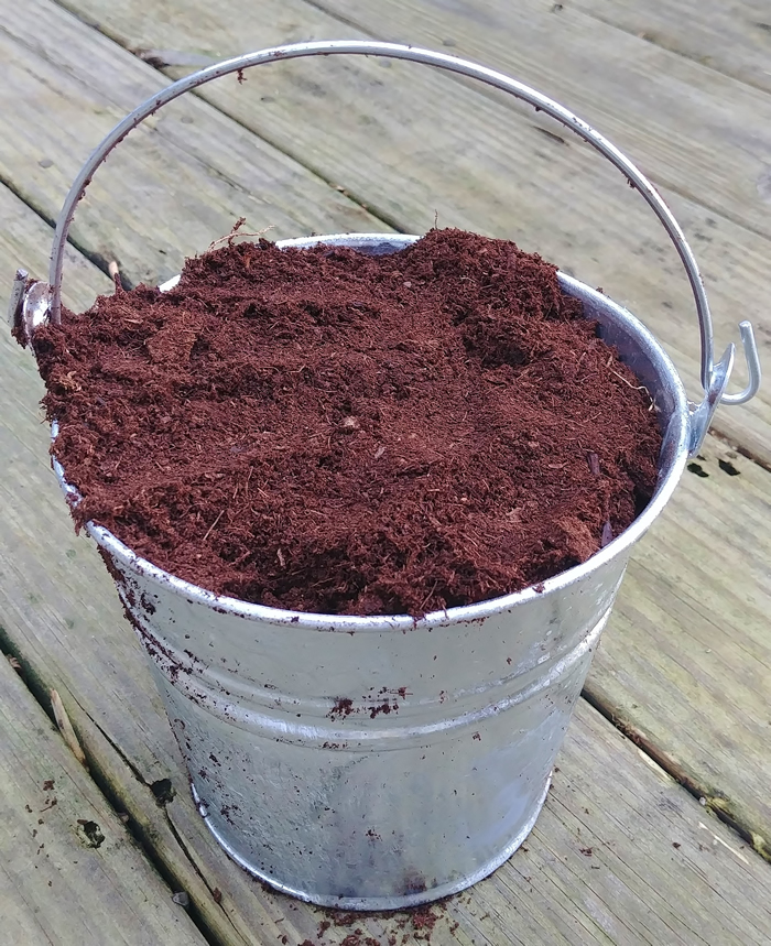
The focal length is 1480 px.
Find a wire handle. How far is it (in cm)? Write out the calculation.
Location: (489, 78)
Edges: (142, 106), (748, 326)
Size in pixels = √((748 - 142)² + (326 - 106)²) = 645 px
Physical size ≈ 17.1 cm
Distance from the camera = focal length · physical size / size in pixels = 1480 · 17.1 / 645 = 39.2 cm
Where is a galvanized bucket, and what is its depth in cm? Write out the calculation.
Location: (388, 695)
Edges: (322, 900), (527, 87)
Size in pixels = √((527 - 322)² + (900 - 87)²) = 838 px
Physical size ≈ 22.8 cm
Distance from the camera = focal length · physical size / size in pixels = 1480 · 22.8 / 838 = 40.3 cm
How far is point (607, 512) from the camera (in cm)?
38.9
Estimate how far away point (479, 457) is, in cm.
39.7
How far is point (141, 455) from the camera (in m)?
0.398
